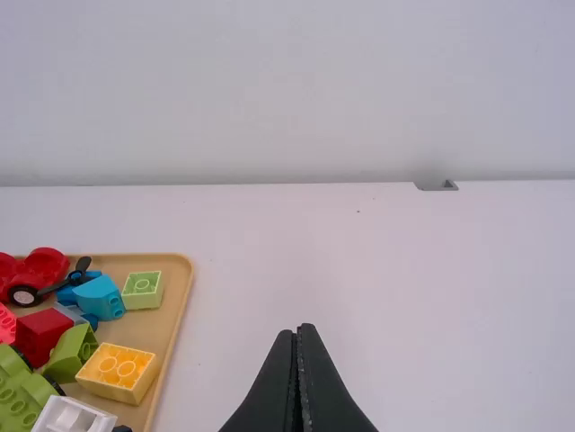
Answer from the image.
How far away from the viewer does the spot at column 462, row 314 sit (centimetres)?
Maybe 34.2 centimetres.

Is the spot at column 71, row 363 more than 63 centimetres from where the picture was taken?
no

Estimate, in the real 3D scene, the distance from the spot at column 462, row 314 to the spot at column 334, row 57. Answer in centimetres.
37.2 centimetres or so.

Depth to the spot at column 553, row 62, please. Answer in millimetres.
Maybe 510 millimetres.

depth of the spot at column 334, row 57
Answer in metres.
About 0.494 metres from the camera.

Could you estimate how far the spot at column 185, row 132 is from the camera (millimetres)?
540 millimetres from the camera.

